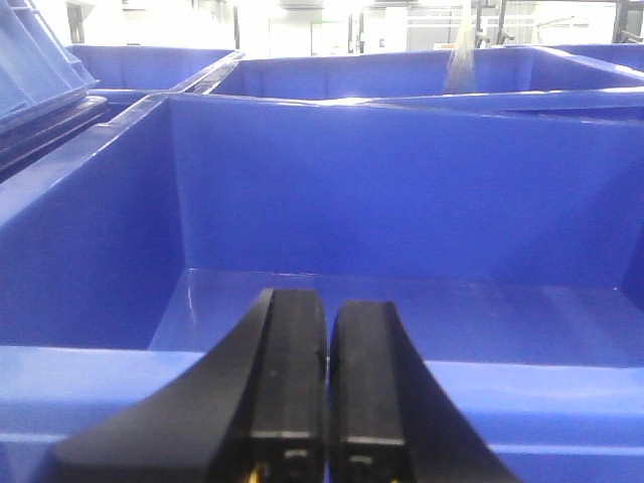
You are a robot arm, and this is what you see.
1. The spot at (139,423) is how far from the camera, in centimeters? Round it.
Approximately 7 cm
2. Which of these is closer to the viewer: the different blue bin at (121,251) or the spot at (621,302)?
The different blue bin at (121,251)
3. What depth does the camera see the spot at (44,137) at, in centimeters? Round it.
Approximately 47 cm
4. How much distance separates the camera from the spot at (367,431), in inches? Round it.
Approximately 3 in
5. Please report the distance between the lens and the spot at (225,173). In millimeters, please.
Approximately 454 mm
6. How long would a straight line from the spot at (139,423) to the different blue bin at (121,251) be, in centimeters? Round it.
Approximately 28 cm
